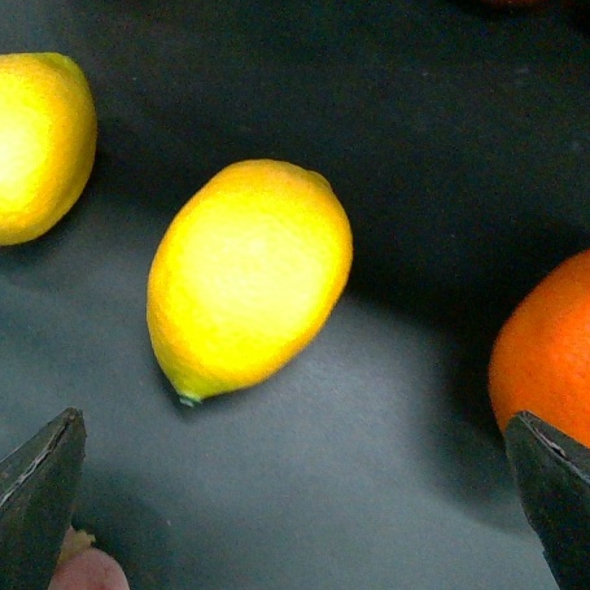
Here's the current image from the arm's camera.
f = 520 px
**For alignment with the orange at 586,361, what lateral step should the arm take? No need to be exact. Answer in a sentence.**
In the left-right direction, the orange at 586,361 is displaced from the claw by 8cm to the right.

**What distance is the orange at 586,361 from the camera at? No need to be exact. Answer in a sentence.**
Seen from the camera, the orange at 586,361 lies at a depth of 14cm.

**Forward distance along the gripper's pointing direction, fingertips to the lemon at 249,274? No need to be exact. Answer in a sentence.**
Ignoring sideways offset, the lemon at 249,274 is ahead of the fingertips along the approach axis by 6cm.

